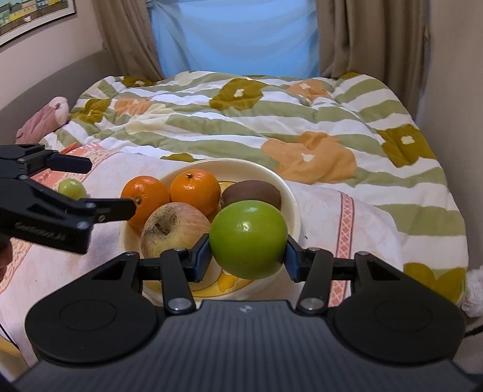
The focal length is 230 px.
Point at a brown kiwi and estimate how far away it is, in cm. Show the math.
Position in the image: (252, 193)
Opposite edges: (221, 193), (280, 195)
Span in the image = √((280 - 221)² + (195 - 193)²) = 59 px
Actual span ≈ 6.5 cm
Depth = focal length · actual span / span in the image = 230 · 6.5 / 59 = 25.3 cm
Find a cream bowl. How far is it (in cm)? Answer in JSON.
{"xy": [290, 193], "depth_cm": 24.6}
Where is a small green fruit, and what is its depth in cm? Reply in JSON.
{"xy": [71, 188], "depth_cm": 28.6}
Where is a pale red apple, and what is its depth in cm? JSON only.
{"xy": [174, 228], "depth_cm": 18.2}
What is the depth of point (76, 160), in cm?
19.2
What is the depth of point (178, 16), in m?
1.19
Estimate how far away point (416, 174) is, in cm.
48.1
